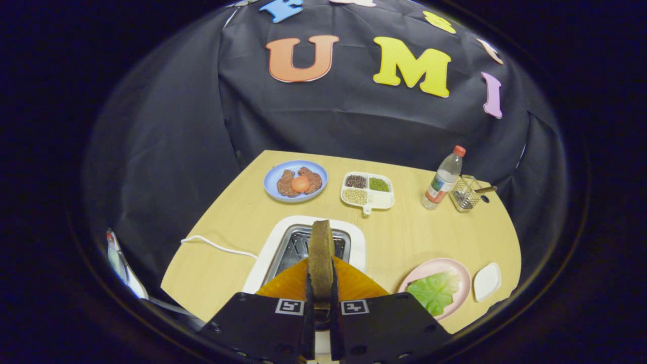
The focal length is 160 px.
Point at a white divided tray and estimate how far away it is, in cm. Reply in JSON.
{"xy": [379, 201], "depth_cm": 45.1}
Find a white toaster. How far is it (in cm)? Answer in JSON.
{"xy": [354, 238], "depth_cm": 18.5}
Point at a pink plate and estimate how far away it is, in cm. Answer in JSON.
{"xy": [439, 266], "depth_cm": 26.6}
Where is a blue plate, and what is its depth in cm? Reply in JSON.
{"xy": [272, 177], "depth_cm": 52.1}
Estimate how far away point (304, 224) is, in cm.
20.4
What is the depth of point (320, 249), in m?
0.120
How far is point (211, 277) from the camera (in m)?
0.232
